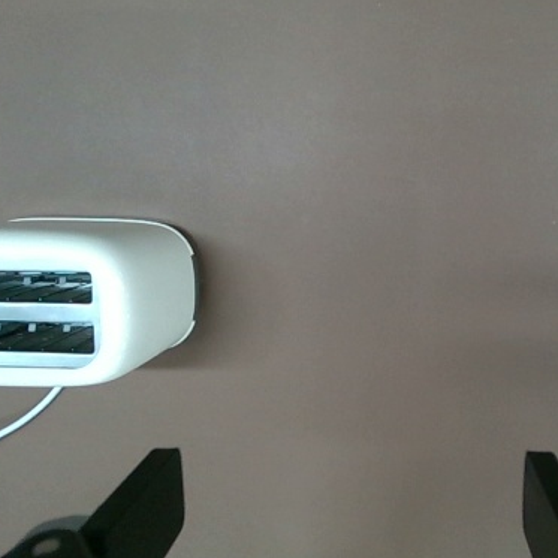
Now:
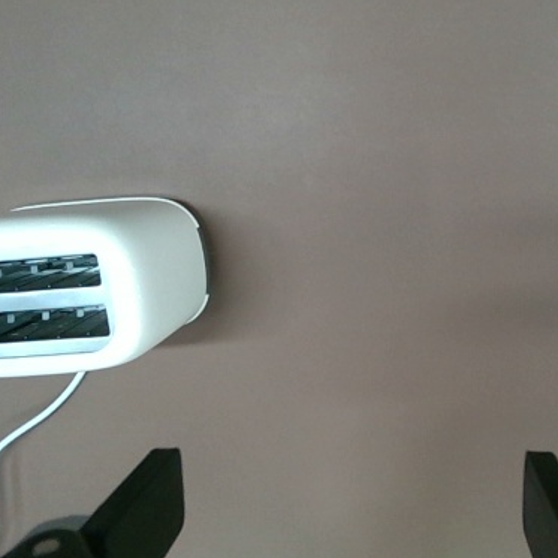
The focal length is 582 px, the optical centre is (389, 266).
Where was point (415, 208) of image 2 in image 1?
[404, 257]
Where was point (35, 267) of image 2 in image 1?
[28, 278]
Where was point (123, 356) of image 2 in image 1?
[104, 375]
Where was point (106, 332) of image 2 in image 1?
[91, 350]
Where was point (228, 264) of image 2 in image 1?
[217, 292]
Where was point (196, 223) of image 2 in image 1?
[191, 251]
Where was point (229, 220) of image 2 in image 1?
[224, 250]
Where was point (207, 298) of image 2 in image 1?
[193, 324]
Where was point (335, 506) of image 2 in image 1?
[297, 545]
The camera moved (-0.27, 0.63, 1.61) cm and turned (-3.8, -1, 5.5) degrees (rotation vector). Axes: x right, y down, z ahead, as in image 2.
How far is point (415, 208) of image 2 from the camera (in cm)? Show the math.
Match in image 1: (404, 257)
Lens distortion: small
Corrected for the turn = (404, 257) rotated by (3.8, 1, -5.5) degrees = (411, 216)
Shift in y = 216 − 208 = 8 px, too small to triangulate
Depth ≈ 59.4 cm
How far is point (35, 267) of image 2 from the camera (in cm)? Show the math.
Match in image 1: (28, 278)
Lens distortion: small
Corrected for the turn = (28, 278) rotated by (3.8, 1, -5.5) degrees = (43, 273)
Shift in x = 43 − 35 = 8 px, too small to triangulate
Depth ≈ 49.8 cm
